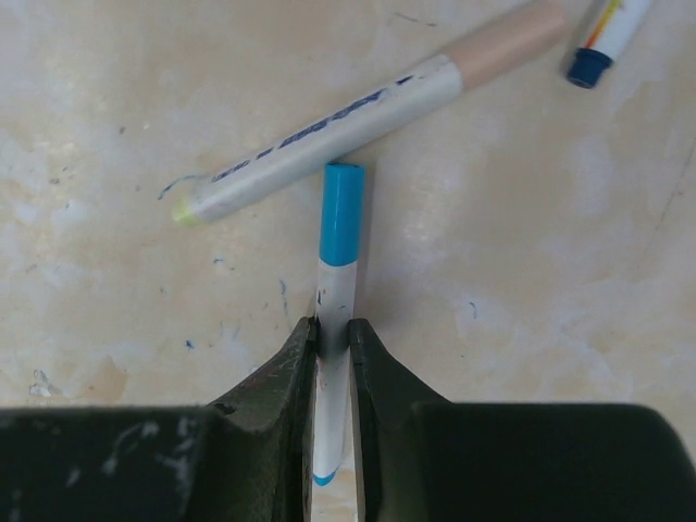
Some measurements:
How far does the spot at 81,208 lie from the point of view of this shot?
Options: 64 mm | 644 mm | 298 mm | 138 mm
138 mm
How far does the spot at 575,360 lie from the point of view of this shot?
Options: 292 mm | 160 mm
160 mm
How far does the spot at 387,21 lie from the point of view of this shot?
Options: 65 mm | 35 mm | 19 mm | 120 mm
120 mm
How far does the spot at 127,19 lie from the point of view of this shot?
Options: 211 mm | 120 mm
120 mm
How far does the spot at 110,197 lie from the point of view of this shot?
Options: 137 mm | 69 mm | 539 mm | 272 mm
137 mm
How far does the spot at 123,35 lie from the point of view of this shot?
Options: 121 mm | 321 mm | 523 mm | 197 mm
121 mm
